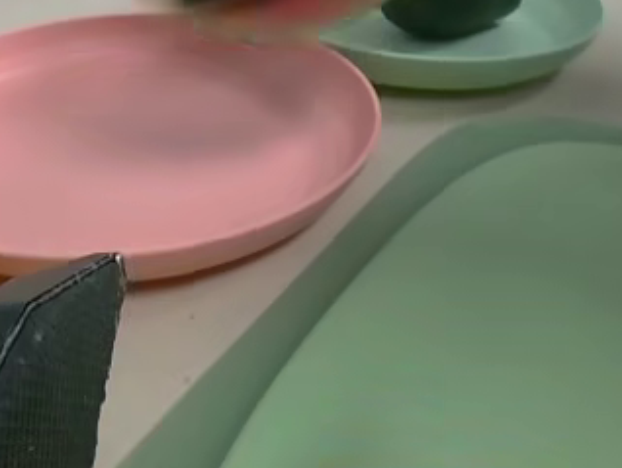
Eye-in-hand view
Comparing the surface at <14, 67> and the surface at <489, 286>, the more distant object is the surface at <14, 67>.
The z-distance from the camera to the surface at <558, 433> is 0.192 m.
The depth of the surface at <75, 312> is 0.085 m.
